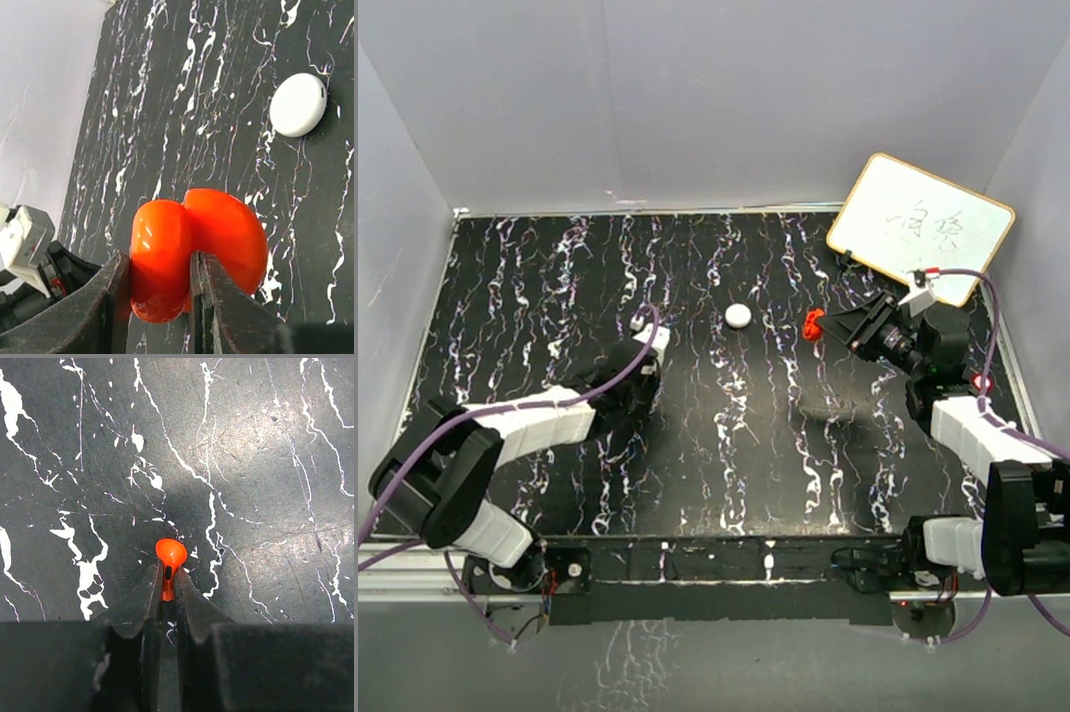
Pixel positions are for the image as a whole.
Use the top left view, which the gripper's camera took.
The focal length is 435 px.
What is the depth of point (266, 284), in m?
0.345
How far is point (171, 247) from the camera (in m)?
0.138
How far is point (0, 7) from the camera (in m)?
0.797
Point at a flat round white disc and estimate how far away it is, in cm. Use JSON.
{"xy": [299, 105], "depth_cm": 32.8}
